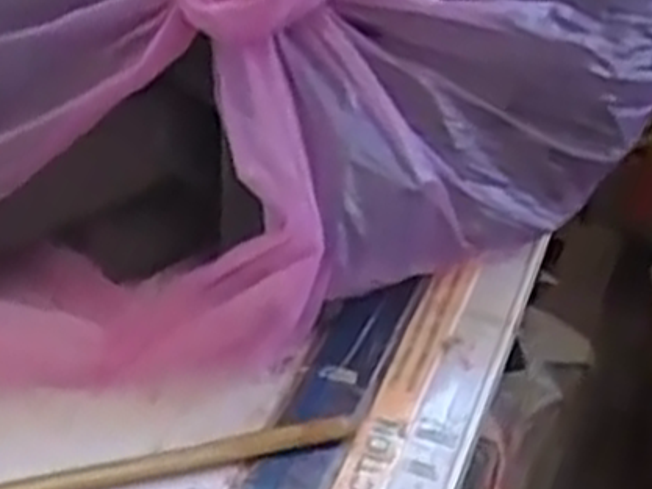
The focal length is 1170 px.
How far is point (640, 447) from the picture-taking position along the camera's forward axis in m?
1.631

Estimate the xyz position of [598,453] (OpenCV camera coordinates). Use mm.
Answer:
(367, 283, 1609)

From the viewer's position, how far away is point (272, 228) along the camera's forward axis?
0.664m

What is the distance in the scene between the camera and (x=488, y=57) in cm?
72.1

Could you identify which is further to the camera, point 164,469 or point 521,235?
point 521,235

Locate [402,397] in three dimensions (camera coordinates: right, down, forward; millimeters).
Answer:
(44, 88, 678)

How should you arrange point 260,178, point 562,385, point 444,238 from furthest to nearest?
1. point 562,385
2. point 444,238
3. point 260,178

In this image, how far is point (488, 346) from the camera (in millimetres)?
711

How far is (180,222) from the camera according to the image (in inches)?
29.29

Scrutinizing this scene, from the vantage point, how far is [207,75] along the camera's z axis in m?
0.698

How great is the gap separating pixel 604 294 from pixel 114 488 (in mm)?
1095

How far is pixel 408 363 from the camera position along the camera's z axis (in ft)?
2.304

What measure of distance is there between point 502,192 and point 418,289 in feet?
0.264

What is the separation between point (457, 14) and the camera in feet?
2.366

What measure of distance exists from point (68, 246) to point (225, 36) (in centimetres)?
19.5

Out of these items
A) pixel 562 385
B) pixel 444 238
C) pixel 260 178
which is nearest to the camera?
pixel 260 178

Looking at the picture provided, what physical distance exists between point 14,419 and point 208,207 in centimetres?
17.5

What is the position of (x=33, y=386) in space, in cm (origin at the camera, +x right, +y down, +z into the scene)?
(-17.4, 8.5, 69.0)

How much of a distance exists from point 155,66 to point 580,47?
262mm

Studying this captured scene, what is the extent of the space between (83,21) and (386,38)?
18.4 centimetres

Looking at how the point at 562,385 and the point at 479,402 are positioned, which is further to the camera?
the point at 562,385

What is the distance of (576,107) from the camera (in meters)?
0.744

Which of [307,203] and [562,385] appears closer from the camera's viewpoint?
[307,203]
